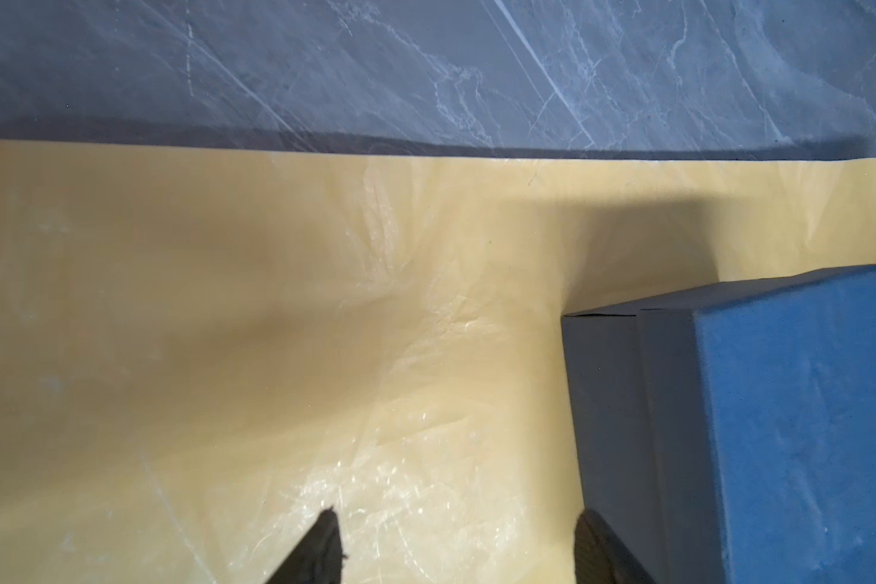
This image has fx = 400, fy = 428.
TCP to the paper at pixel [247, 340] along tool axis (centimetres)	6.1
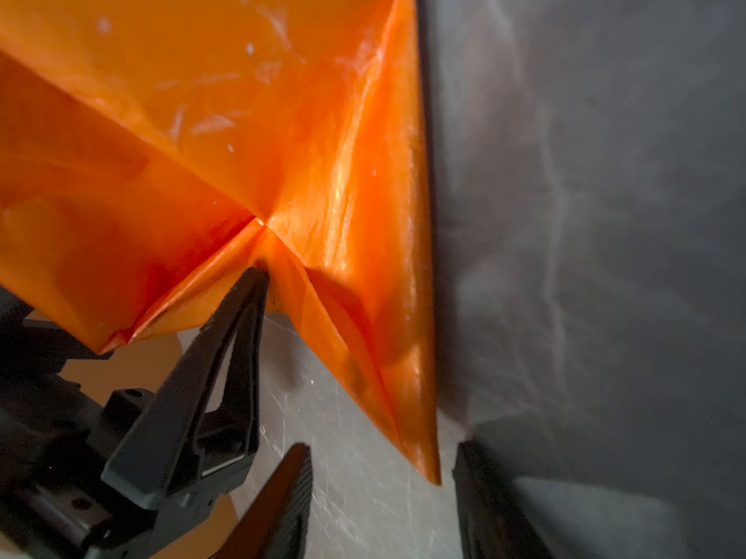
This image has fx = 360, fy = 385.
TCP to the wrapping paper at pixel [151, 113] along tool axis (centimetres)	1.9
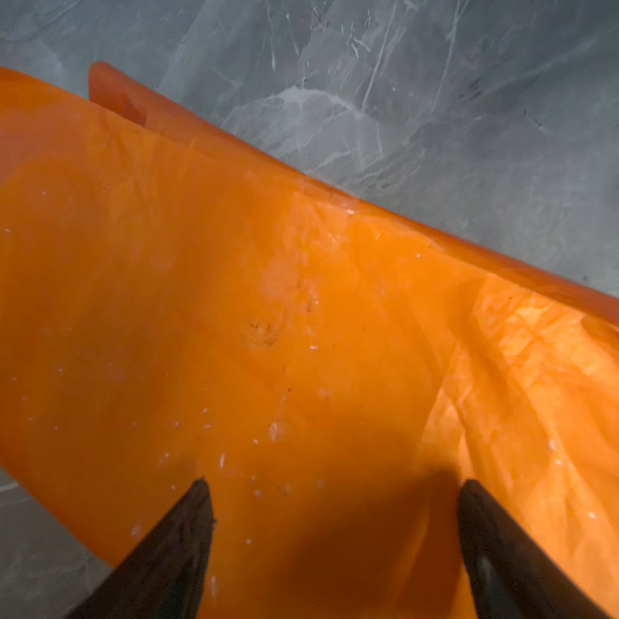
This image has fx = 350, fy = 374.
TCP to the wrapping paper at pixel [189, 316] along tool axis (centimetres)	4.9
